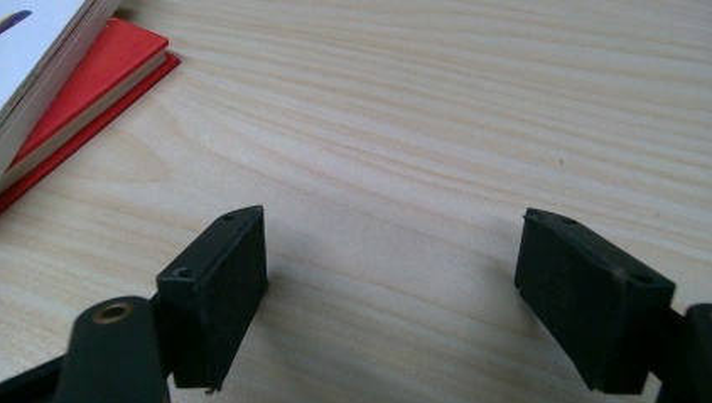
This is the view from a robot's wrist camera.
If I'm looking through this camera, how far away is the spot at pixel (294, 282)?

10.4 cm

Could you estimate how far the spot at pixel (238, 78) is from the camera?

14.6 cm

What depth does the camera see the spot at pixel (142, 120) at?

13.5 cm

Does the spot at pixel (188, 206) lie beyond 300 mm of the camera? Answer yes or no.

No

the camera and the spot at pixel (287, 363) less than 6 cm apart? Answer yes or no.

No

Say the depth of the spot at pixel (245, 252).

7.6 cm

